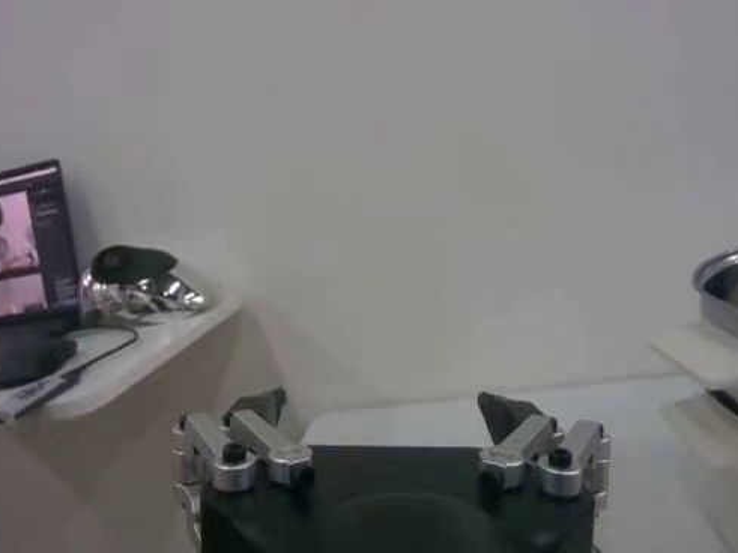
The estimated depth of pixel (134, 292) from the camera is 70 centimeters.
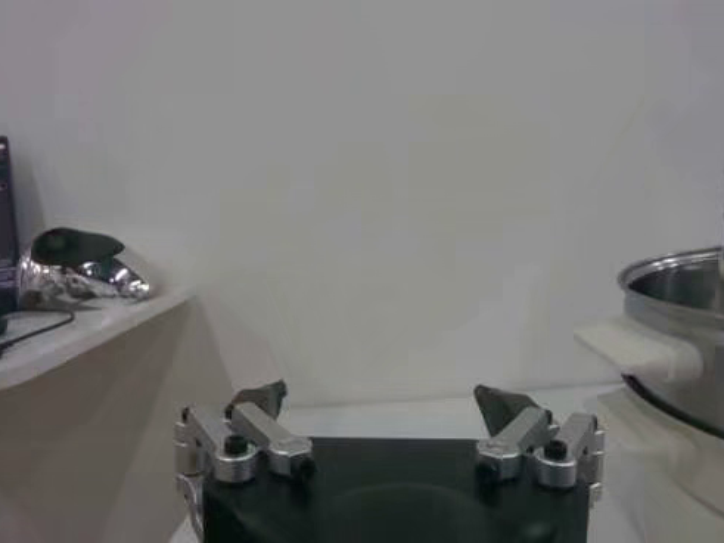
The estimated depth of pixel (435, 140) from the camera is 67 centimeters.
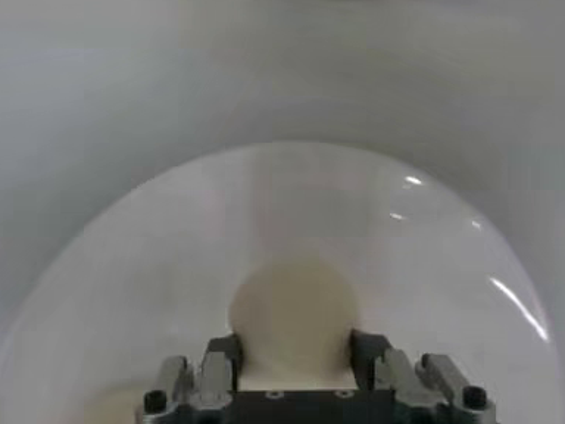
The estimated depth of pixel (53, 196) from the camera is 25 centimeters.
